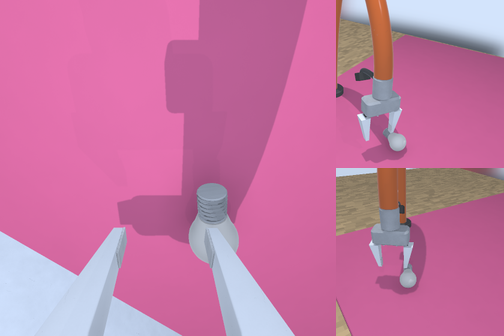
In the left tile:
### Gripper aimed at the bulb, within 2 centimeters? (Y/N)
N

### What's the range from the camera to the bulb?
The depth is 15.7 centimeters.

